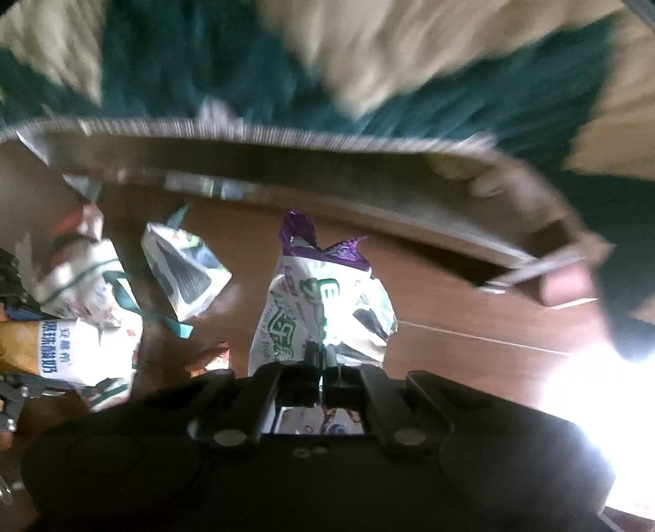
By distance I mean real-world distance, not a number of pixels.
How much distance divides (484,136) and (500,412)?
0.430 ft

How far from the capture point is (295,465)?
1.94 inches

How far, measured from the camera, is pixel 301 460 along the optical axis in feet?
0.17

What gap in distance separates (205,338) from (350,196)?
0.21m

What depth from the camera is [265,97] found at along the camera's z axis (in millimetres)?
112

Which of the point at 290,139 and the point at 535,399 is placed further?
the point at 535,399

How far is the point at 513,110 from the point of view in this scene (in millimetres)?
99

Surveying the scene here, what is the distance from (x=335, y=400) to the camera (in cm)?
9.2

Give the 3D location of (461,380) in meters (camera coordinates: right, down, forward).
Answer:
(0.162, 0.120, 0.318)

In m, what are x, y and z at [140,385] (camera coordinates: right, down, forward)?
(-0.209, 0.123, 0.290)

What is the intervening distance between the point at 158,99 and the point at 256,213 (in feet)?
0.74

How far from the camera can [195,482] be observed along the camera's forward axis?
0.04 metres

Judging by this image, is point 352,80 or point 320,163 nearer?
point 352,80

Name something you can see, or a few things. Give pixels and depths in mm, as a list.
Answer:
- small brown wrapper [209, 356]: 299 mm
- teal zigzag quilt [368, 61]: 87 mm
- bottle [77, 348]: 217 mm

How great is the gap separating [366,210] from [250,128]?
0.14 m

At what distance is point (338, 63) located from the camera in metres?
0.09

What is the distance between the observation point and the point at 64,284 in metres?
0.25

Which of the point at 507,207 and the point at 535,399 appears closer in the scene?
the point at 507,207
